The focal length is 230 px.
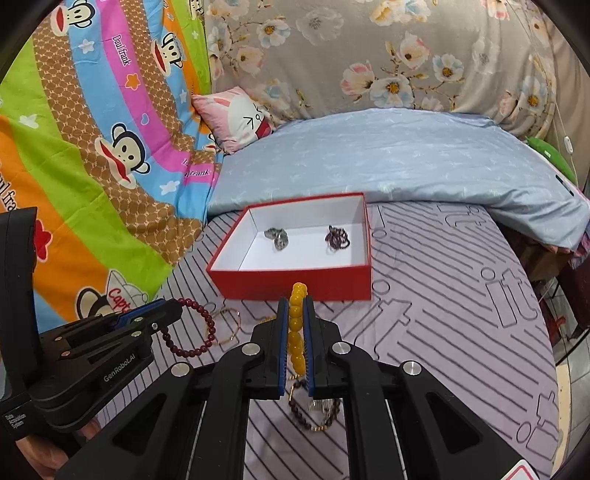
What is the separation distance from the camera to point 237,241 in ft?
1.321

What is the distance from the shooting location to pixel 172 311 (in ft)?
0.535

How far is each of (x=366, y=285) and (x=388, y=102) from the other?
1.082 metres

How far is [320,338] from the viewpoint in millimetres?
81

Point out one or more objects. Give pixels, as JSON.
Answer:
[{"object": "yellow bracelet", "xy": [296, 325]}]

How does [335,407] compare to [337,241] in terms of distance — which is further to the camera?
[337,241]

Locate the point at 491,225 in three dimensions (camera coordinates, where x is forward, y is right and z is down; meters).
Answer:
(0.324, 0.380, -0.045)

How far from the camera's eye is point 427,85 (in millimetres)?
760

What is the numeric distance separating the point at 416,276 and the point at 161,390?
0.322m

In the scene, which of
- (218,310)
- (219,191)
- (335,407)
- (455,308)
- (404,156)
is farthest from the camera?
(219,191)

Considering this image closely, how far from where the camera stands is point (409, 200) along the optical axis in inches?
16.81

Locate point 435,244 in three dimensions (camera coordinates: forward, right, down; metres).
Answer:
(0.326, 0.228, -0.006)

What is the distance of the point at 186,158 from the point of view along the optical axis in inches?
26.46

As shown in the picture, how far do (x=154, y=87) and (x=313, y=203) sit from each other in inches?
28.87

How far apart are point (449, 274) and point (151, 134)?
845 millimetres

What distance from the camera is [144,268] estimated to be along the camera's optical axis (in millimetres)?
412

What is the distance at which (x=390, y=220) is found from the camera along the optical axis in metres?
0.402

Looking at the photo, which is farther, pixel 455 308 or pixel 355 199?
pixel 355 199
